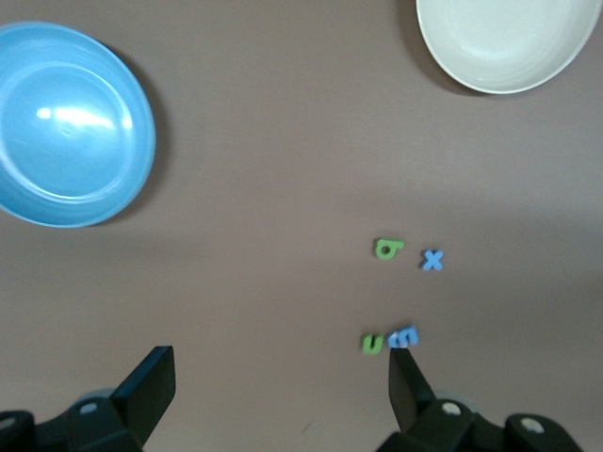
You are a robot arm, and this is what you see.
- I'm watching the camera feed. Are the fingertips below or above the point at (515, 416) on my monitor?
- above
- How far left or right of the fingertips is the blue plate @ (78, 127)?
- left 0.230 meters
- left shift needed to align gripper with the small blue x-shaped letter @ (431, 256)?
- no
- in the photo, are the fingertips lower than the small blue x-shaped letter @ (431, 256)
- yes
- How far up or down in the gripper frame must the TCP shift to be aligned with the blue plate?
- up 0.151 meters
